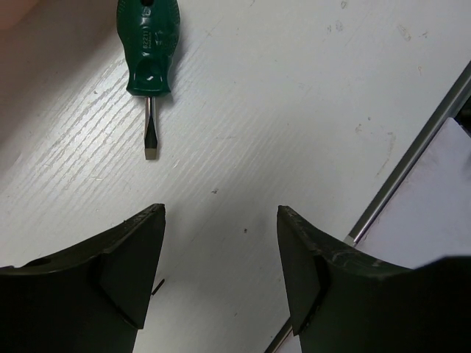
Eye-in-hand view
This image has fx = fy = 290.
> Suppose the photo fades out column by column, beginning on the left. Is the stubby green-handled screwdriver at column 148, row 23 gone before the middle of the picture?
yes
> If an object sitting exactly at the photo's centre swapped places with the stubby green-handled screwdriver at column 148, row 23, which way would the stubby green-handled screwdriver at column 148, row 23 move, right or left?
right
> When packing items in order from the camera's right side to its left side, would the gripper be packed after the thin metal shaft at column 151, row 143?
no
